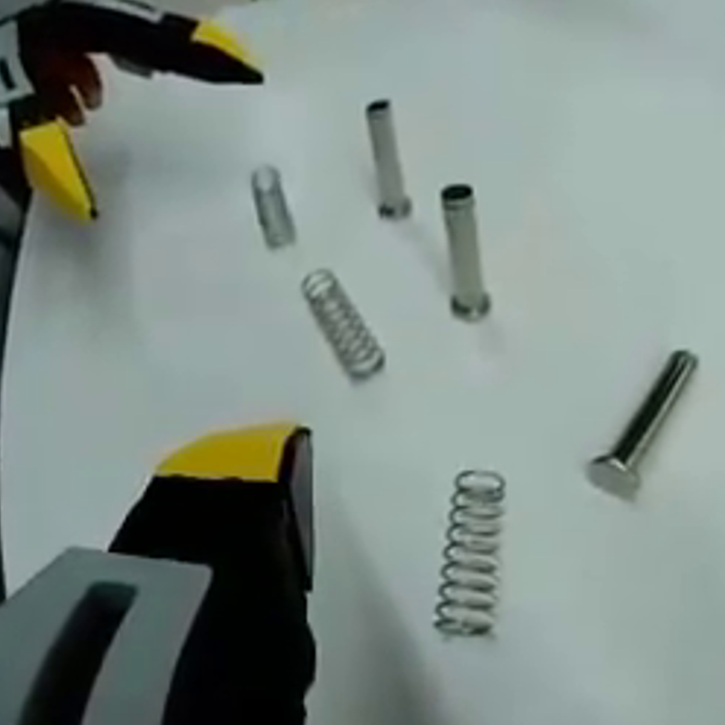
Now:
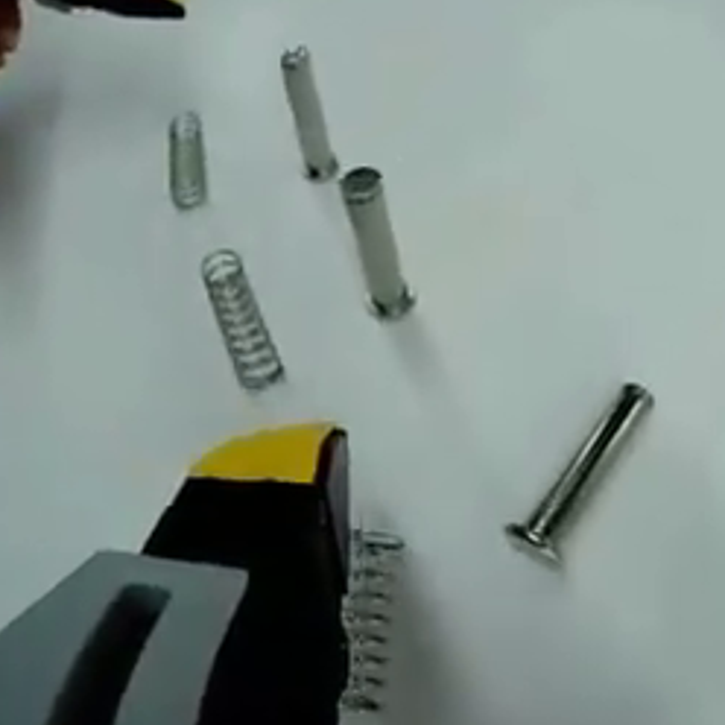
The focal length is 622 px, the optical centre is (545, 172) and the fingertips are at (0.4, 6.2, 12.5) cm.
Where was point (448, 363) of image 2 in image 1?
[525, 348]
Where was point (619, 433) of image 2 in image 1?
[675, 387]
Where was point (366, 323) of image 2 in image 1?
[452, 322]
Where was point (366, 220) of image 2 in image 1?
[459, 228]
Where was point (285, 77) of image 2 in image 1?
[368, 122]
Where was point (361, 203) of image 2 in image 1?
[455, 209]
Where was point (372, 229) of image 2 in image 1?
[463, 238]
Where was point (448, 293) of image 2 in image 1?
[518, 298]
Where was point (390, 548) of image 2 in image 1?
[492, 490]
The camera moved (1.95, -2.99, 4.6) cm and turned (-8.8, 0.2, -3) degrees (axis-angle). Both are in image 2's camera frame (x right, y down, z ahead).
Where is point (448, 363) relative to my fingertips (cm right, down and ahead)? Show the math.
Same point in image 1: (525, 348)
Lens distortion: small
Corrected for the turn = (525, 348) rotated by (8.8, -0.2, 3) degrees = (517, 247)
Disparity in y = 247 - 363 = -116 px
Pixels from centre = 247 - 172 = 75 px
Depth = (focal length * move down - pixels from centre * move ahead) / disparity = (622 * (-2.99) - 75 * 4.6) / (-116) = (-1859.78 - 345) / (-116) = -2204.78 / (-116) = 19.0 cm
Right of the camera: about -3.1 cm
Down from the camera: about 6.1 cm
From the fingertips = (right, down, depth) - fingertips = (-3.1, 6.1, 19.0) - (0.4, 6.2, 12.5) = (-3.5, -0.1, 6.5) cm
Between the fingers? no
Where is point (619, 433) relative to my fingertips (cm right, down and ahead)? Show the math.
Same point in image 1: (675, 387)
Lens distortion: large, but it has little effect on this depth
Corrected for the turn = (675, 387) rotated by (8.8, -0.2, 3) degrees = (659, 291)
Disparity in y = 291 - 433 = -142 px
Pixels from centre = 291 - 172 = 119 px
Depth = (focal length * move down - pixels from centre * move ahead) / disparity = (622 * (-2.99) - 119 * 4.6) / (-142) = (-1859.78 - 547.4) / (-142) = -2407.18 / (-142) = 17.0 cm
Right of the camera: about 2.2 cm
Down from the camera: about 7.6 cm
From the fingertips = (right, down, depth) - fingertips = (2.2, 7.6, 17.0) - (0.4, 6.2, 12.5) = (1.8, 1.4, 4.5) cm
Between the fingers? no
